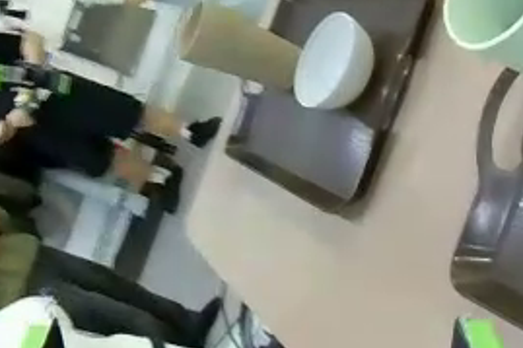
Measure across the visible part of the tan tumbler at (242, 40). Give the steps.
Physical size ≈ 7.1 cm
Edge pixels: (232, 72), (249, 20)
Size in the image = sqrt((249 - 232)^2 + (72 - 20)^2) = 55 px
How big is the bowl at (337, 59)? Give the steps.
Physical size ≈ 10.5 cm
Edge pixels: (321, 108), (351, 17)
Size in the image = sqrt((351 - 321)^2 + (108 - 17)^2) = 96 px
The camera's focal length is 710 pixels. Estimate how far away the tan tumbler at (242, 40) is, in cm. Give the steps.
Distance from the camera = focal length * physical size / size in the image = 710 * 7.1 / 55 = 91.7 cm
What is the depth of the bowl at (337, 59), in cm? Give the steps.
Distance from the camera = focal length * physical size / size in the image = 710 * 10.5 / 96 = 77.7 cm
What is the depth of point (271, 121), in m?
0.98
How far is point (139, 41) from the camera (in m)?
5.21
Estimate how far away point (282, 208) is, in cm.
87.6
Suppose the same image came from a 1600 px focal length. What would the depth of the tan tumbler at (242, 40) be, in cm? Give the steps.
Distance from the camera = focal length * physical size / size in the image = 1600 * 7.1 / 55 = 206.5 cm
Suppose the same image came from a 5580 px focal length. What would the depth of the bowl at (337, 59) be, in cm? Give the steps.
Distance from the camera = focal length * physical size / size in the image = 5580 * 10.5 / 96 = 610.3 cm
